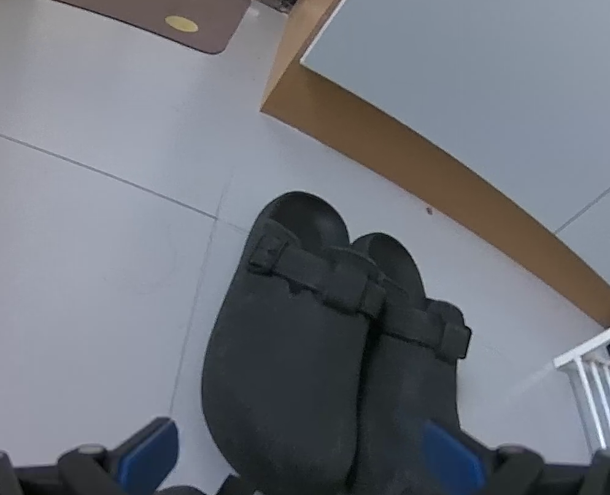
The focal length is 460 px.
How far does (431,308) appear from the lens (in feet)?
1.200

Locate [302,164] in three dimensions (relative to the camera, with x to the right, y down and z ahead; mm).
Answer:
(-3, -106, 567)

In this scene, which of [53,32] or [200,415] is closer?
[200,415]

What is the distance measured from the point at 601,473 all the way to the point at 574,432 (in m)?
0.622

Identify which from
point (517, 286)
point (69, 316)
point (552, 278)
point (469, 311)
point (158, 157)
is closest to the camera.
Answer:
point (69, 316)

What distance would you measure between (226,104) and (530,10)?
16.04 inches

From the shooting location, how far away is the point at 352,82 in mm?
554

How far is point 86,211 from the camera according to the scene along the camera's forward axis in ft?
1.180

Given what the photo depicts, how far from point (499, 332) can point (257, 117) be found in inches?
17.34

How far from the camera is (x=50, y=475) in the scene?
0.257 feet

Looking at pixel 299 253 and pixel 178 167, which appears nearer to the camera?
pixel 299 253

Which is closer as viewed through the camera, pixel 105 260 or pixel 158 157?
pixel 105 260

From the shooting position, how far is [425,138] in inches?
24.04

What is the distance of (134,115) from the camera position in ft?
1.527

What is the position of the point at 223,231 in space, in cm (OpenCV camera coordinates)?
(-7.7, -1.6, 42.5)

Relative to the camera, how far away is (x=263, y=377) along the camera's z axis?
0.292 metres

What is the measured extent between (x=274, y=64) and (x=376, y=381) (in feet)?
1.738

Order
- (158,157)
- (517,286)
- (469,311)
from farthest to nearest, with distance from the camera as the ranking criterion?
(517,286) > (469,311) > (158,157)

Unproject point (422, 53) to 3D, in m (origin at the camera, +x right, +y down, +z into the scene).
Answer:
(0.144, -0.248, 0.514)

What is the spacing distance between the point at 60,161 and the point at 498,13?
0.511 metres

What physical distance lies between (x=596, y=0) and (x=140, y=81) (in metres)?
0.583

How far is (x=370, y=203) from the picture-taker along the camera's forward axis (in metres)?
0.593

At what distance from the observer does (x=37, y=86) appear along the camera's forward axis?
42.0cm
